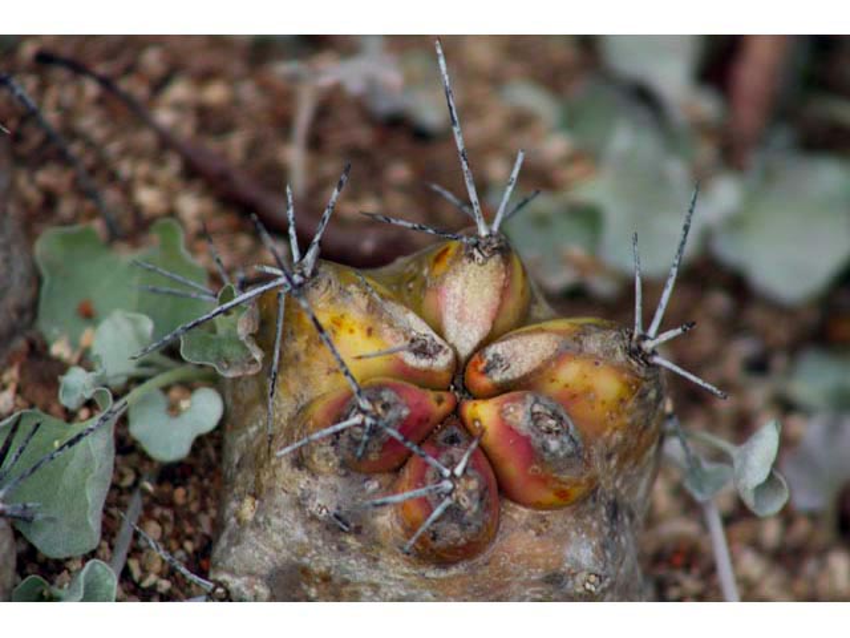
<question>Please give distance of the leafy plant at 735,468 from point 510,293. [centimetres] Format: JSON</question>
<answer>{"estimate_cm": 4.8}</answer>
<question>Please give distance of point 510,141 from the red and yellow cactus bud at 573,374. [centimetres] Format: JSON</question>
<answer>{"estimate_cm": 15.1}</answer>
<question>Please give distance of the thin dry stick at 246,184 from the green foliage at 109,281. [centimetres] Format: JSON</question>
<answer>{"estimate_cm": 4.8}</answer>
